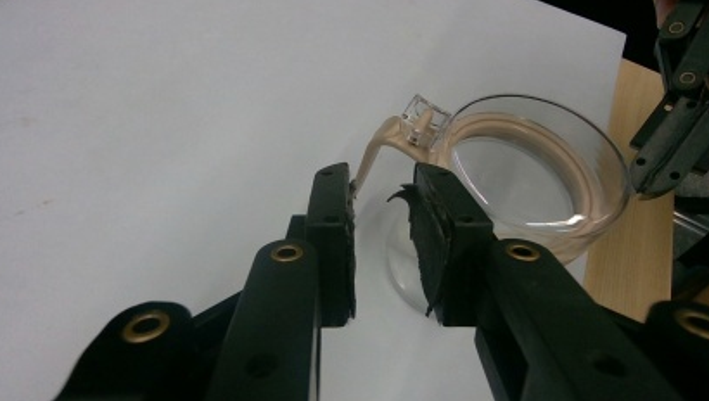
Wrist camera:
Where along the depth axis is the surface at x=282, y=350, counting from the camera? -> 2.1 inches
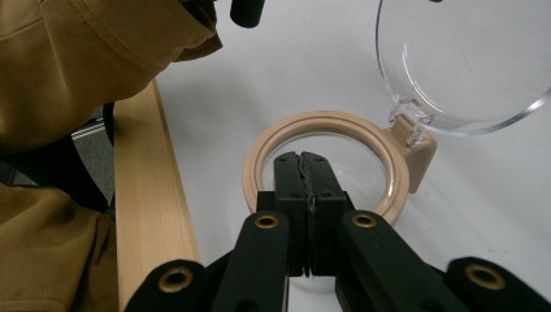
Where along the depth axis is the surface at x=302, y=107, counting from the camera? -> 11.5 inches
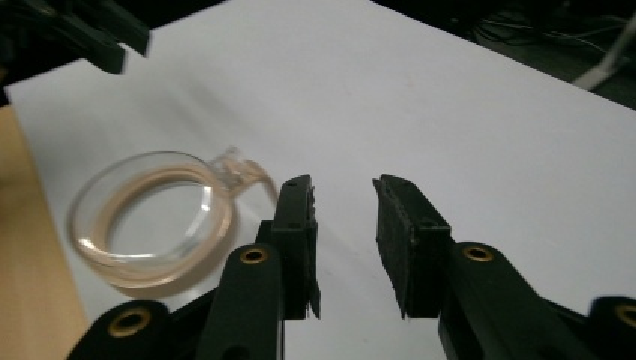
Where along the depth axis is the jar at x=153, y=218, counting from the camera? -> 11.4 inches
